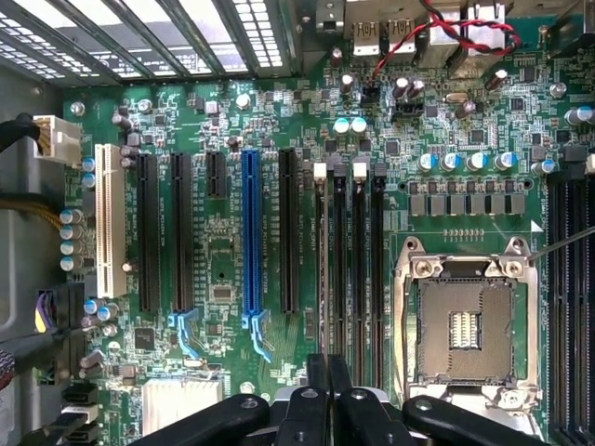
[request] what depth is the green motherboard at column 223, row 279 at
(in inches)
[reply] 8.3
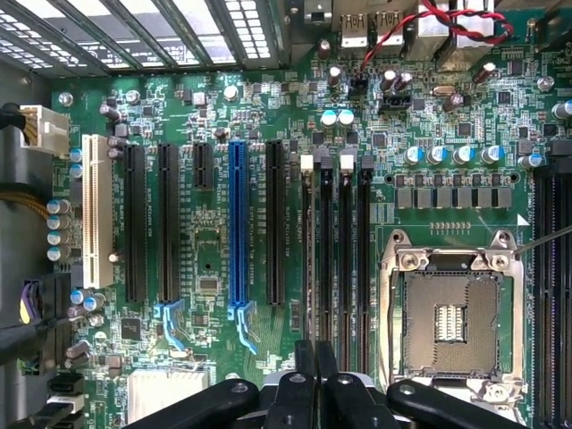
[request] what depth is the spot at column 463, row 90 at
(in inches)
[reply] 7.5
